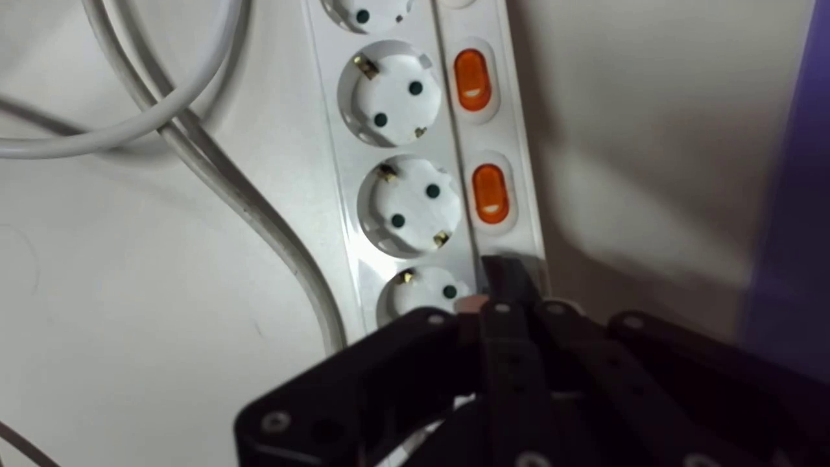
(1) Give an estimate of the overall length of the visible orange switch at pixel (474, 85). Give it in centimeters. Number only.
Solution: 2
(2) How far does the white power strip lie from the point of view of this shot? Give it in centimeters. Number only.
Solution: 19
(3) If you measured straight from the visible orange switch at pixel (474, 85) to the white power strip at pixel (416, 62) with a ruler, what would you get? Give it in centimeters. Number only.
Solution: 3
